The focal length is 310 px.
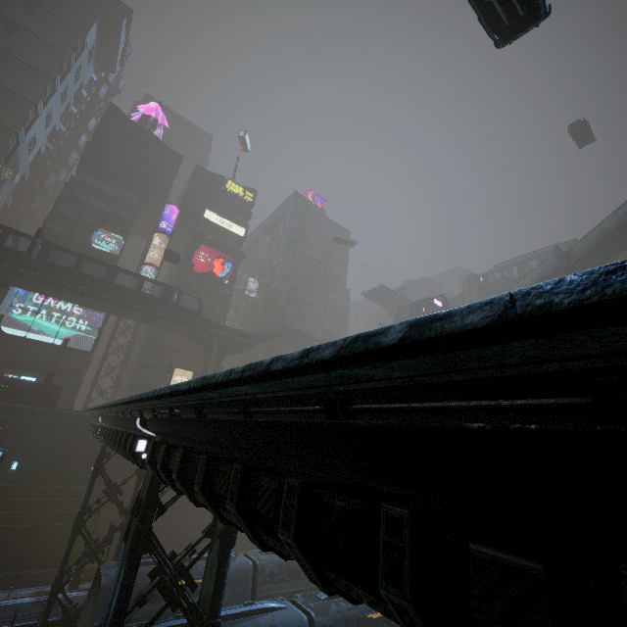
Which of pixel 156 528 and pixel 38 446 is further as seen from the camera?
pixel 156 528

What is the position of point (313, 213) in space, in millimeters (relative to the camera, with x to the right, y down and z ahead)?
(-113, -23083, 72062)

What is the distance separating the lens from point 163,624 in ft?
36.2

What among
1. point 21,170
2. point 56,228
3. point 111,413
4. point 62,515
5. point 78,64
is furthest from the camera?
point 78,64

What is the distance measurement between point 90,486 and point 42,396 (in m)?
15.3

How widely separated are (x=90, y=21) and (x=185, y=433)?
81.2 m

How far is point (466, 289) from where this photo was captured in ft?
195

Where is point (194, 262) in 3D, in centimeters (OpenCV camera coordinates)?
(-1872, -809, 4931)

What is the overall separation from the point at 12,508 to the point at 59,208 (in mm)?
33862

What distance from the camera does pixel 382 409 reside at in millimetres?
2580

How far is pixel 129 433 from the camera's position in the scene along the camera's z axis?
12.8 m

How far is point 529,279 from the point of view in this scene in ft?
117

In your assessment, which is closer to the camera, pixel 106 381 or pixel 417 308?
pixel 417 308

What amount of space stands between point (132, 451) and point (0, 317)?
38557 mm

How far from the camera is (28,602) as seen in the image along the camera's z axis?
20.6m

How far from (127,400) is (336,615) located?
53.4 feet

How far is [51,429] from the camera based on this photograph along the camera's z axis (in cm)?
2770

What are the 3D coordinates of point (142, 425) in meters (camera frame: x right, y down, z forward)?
(-5.76, 3.78, 10.55)

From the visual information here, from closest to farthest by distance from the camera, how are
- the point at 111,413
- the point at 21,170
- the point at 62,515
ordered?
the point at 111,413
the point at 62,515
the point at 21,170

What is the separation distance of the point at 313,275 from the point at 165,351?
32.4 meters

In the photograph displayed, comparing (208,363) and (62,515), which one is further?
(208,363)

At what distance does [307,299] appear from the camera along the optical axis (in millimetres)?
62781

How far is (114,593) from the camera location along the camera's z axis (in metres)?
8.34
